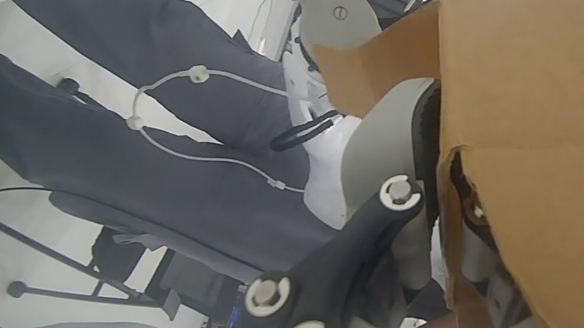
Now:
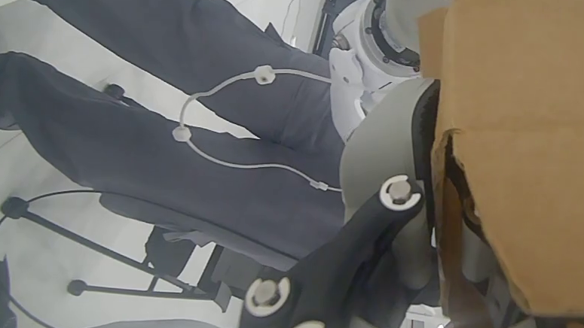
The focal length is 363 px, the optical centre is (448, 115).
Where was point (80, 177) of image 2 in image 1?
[30, 173]
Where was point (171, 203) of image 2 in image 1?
[124, 204]
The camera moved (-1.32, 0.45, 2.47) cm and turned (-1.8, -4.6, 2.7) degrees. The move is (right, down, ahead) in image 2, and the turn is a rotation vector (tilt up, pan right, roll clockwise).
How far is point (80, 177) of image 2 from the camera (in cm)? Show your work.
In image 1: (30, 173)
Lens distortion: too large to triangulate
Depth by eye ~ 62.3 cm
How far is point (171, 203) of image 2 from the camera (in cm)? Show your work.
In image 1: (124, 204)
Lens distortion: too large to triangulate
Depth by eye ~ 61.4 cm
